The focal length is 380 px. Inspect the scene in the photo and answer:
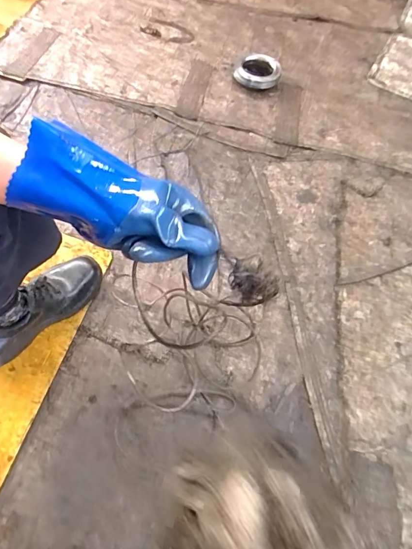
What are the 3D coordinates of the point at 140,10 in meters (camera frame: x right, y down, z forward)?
(-0.250, -1.021, 1.280)

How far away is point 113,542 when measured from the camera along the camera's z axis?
65.5 cm

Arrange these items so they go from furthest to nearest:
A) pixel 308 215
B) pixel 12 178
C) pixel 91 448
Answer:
pixel 308 215, pixel 91 448, pixel 12 178

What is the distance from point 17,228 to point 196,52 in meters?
1.044

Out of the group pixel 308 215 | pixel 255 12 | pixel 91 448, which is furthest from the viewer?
pixel 255 12

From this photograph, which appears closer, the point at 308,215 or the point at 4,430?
the point at 4,430

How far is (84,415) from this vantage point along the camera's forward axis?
0.722 m

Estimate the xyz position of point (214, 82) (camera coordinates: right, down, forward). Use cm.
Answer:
(2.8, -62.5, 113.7)

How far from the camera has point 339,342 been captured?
33.41 inches

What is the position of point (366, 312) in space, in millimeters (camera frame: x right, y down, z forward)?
(342, 70, 882)

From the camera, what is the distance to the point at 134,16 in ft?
4.106

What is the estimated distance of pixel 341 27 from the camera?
4.437 ft

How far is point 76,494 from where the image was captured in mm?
663

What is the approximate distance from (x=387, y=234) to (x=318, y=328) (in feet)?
1.071

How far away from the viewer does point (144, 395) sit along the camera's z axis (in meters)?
0.753

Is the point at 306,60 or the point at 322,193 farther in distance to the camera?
the point at 306,60

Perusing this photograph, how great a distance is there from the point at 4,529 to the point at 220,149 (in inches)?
35.16

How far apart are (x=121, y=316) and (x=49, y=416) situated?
21.2 cm

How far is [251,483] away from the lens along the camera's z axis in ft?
0.937

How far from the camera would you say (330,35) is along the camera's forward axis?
134.5 centimetres

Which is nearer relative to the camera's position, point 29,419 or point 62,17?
point 29,419

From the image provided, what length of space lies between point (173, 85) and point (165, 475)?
1003mm

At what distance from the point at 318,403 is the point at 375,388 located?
122 millimetres
